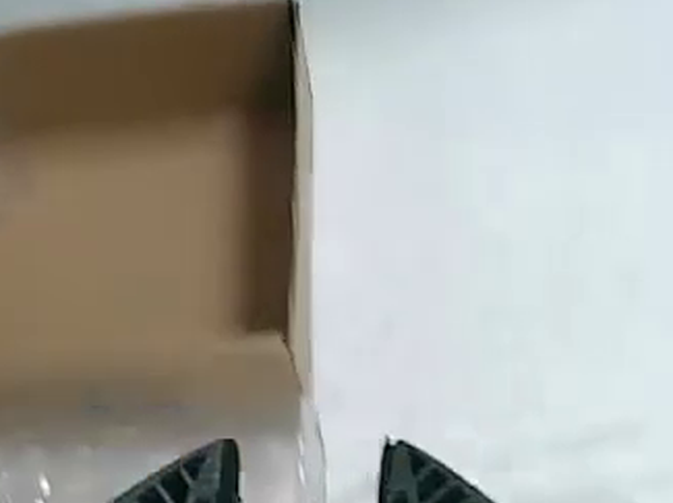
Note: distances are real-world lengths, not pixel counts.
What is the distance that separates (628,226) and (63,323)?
0.22 meters

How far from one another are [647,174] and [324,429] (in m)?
0.17

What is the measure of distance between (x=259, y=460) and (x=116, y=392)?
52mm

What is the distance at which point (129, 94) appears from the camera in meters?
0.41

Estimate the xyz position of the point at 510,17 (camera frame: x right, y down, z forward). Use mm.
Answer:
(82, -109, 457)

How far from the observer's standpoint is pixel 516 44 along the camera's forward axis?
443 millimetres

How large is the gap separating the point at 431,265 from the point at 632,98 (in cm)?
12.5

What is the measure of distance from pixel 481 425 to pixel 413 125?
0.15 metres

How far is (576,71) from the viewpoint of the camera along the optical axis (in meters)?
0.43

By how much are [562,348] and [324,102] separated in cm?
16.7

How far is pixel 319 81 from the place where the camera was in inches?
17.27

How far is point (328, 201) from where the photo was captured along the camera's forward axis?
1.272 ft

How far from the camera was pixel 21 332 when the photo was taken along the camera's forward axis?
0.36 m

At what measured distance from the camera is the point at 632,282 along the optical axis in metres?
0.34

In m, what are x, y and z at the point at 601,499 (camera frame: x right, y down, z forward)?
(0.082, 0.077, 0.286)

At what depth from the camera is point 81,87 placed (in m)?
0.41

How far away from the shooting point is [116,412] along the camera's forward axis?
305 mm

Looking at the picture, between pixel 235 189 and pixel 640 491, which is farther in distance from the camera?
pixel 235 189

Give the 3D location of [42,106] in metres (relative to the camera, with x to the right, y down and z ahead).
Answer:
(-0.130, -0.064, 0.416)
